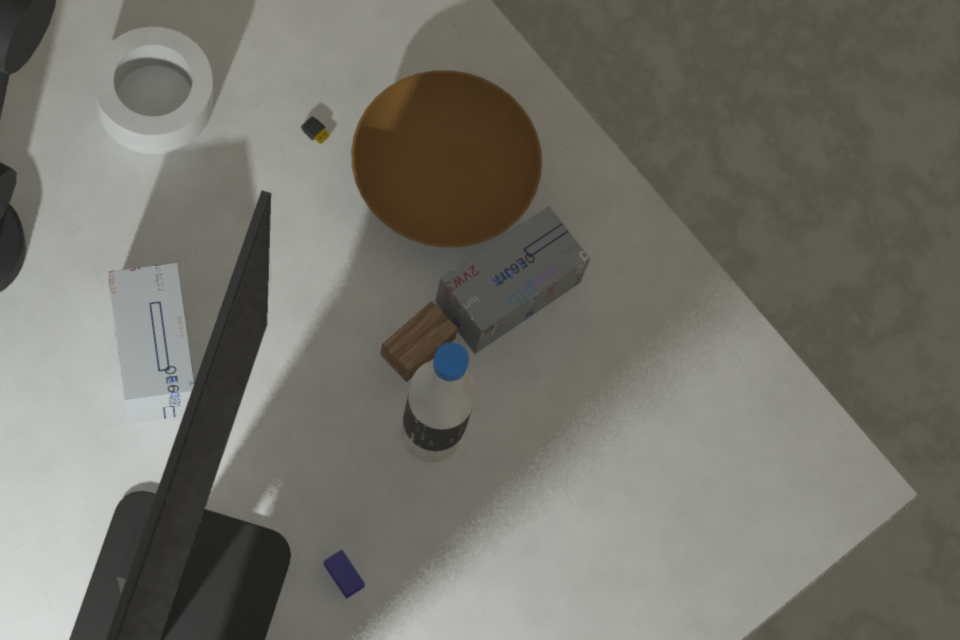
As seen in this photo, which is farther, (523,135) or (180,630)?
(523,135)

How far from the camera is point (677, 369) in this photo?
7.583 feet

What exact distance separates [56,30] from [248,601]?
2.005 feet

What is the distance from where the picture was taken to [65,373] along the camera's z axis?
2.252 metres

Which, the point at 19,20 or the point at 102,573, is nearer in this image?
the point at 19,20

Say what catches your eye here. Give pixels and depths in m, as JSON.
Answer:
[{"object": "plug", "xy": [315, 130], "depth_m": 2.345}, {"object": "block", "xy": [344, 574], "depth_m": 2.198}]

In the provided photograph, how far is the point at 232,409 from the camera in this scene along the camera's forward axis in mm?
2074

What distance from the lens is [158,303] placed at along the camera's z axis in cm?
220.3

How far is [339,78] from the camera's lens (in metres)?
2.375

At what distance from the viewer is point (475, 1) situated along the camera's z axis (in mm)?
2417

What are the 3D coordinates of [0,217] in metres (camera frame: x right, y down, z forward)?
(-0.436, -0.093, 2.157)

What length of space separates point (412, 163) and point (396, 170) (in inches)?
0.70

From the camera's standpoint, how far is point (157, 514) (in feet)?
5.791

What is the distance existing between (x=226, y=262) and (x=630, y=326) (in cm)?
39.8

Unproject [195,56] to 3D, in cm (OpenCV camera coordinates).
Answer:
(-27.8, -25.7, 231.6)

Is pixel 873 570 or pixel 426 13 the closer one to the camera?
pixel 426 13

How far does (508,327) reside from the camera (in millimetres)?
2290

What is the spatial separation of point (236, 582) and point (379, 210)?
0.387 m
